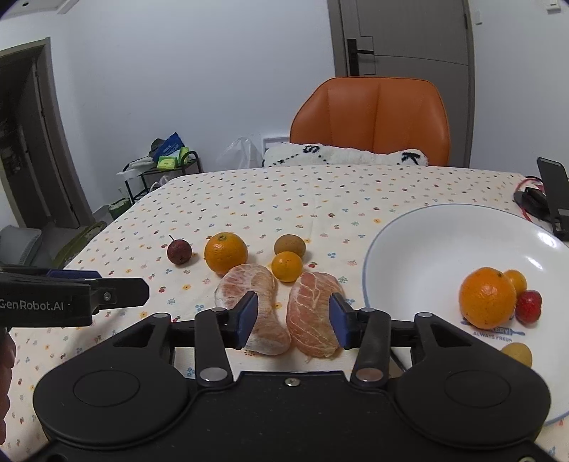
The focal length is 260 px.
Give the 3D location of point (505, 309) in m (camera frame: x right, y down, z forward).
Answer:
(0.136, 0.048, 0.125)

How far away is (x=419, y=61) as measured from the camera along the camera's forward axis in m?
1.188

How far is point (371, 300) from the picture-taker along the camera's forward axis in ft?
0.464

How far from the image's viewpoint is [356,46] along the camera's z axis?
122.6cm

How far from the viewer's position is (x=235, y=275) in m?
0.203

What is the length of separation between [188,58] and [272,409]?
196.9 centimetres

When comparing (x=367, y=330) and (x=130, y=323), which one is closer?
(x=367, y=330)

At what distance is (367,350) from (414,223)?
0.166 metres

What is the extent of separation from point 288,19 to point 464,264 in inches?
65.60

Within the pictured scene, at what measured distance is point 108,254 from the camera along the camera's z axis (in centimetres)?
28.8

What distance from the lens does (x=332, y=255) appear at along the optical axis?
0.241 meters

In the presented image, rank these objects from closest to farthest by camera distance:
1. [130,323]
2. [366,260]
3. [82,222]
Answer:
[366,260] → [130,323] → [82,222]

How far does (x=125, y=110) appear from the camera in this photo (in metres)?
1.674

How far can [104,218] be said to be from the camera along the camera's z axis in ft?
7.118

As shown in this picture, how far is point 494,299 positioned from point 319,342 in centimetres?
11.5

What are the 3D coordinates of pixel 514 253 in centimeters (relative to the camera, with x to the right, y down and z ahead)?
(20.5, 1.7, 18.2)

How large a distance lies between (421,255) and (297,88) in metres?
1.550

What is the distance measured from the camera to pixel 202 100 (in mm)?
1576

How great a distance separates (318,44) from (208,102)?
2.666 feet

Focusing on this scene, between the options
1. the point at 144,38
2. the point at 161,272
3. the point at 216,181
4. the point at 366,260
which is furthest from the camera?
the point at 144,38

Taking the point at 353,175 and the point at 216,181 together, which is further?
the point at 216,181

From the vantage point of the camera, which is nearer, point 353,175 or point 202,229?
point 202,229

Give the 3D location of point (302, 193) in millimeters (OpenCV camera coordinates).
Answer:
(14, -58, 366)
